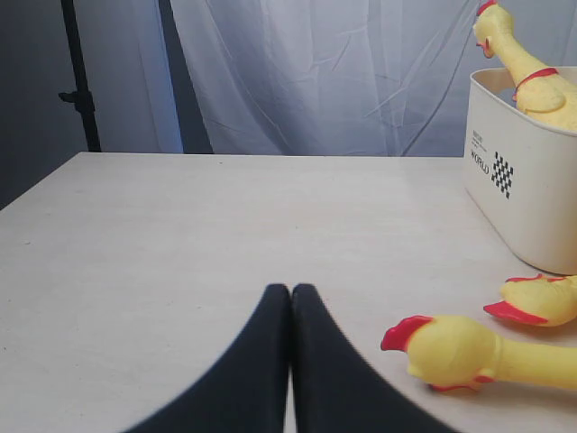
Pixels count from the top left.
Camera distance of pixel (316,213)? 545 mm
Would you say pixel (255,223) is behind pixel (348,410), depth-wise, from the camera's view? Yes
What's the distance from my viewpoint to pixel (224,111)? 948 mm
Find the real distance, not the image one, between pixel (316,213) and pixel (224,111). 482 mm
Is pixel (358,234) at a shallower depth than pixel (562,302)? No
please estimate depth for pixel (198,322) 389 mm
